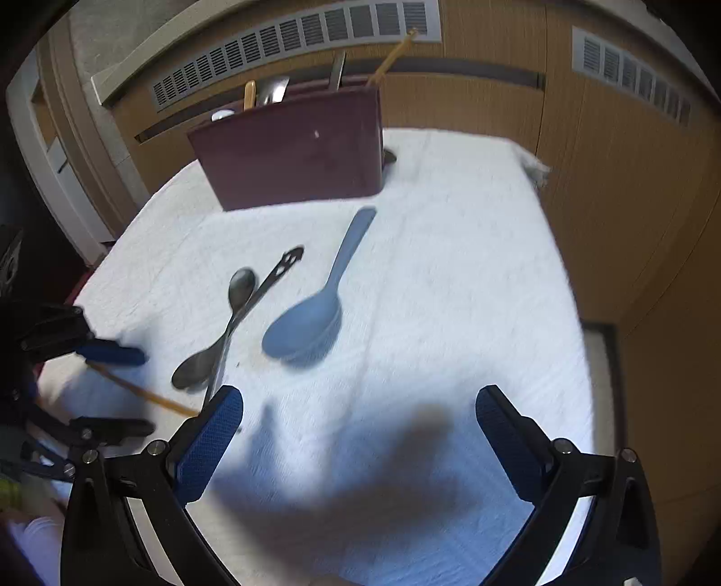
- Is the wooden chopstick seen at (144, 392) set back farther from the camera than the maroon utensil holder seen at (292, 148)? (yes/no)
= No
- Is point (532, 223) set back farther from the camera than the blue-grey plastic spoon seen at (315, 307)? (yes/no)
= Yes
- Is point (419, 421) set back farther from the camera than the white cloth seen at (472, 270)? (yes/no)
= No
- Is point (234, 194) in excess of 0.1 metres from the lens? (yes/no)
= Yes
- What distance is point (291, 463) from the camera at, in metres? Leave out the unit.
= 0.117
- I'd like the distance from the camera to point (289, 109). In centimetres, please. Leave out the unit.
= 17.6
